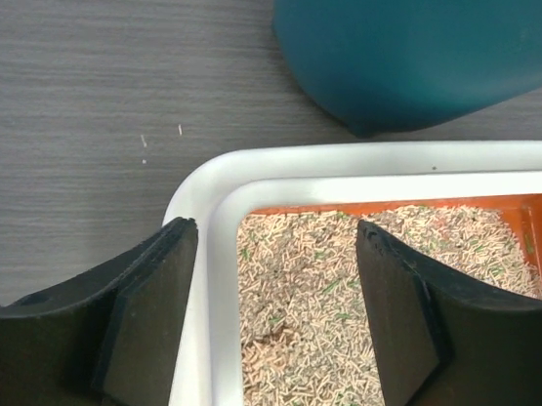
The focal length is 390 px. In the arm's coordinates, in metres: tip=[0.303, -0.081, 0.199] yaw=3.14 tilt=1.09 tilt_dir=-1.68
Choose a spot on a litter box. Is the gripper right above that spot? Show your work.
Litter box: at (540, 183)
Spot straight below the gripper: (236, 244)
Error right in the image: about 0.147 m
Error up in the image: about 0.026 m
Image right, in the arm's axes = (cos(yaw), sin(yaw)) = (cos(3.14), sin(3.14)) = (-1.000, 0.002)
Image up, in the arm's axes = (-sin(yaw), cos(yaw)) = (-0.002, -1.000)
Move = error right * image right + error up * image up = 0.147 * (-1.000, 0.002) + 0.026 * (-0.002, -1.000) = (-0.147, -0.026) m
Target = tip + move = (0.303, -0.081) + (-0.147, -0.026) = (0.156, -0.107) m
Distance to move = sqrt((-0.147)^2 + (-0.026)^2) = 0.149 m
Lined up (within 0.02 m)? 0.149 >= 0.02, so no
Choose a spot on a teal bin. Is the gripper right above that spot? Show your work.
Teal bin: at (401, 37)
Spot straight below the gripper: (236, 244)
Error right in the image: about 0.075 m
Error up in the image: about 0.106 m
Image right, in the arm's axes = (cos(yaw), sin(yaw)) = (cos(3.14), sin(3.14)) = (-1.000, 0.002)
Image up, in the arm's axes = (-sin(yaw), cos(yaw)) = (-0.002, -1.000)
Move = error right * image right + error up * image up = 0.075 * (-1.000, 0.002) + 0.106 * (-0.002, -1.000) = (-0.075, -0.106) m
Target = tip + move = (0.303, -0.081) + (-0.075, -0.106) = (0.228, -0.187) m
Distance to move = sqrt((-0.075)^2 + (-0.106)^2) = 0.130 m
Lined up (within 0.02 m)? 0.130 >= 0.02, so no
